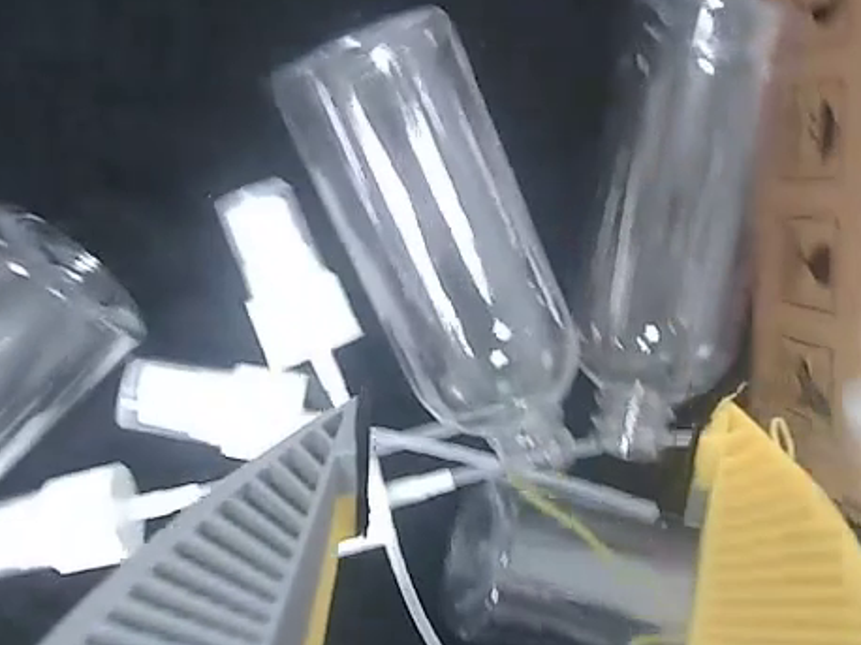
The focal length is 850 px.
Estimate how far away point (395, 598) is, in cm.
23.2
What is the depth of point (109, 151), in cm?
20.9
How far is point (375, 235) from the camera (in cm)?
19.2
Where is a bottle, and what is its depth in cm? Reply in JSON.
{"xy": [382, 106], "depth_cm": 17.8}
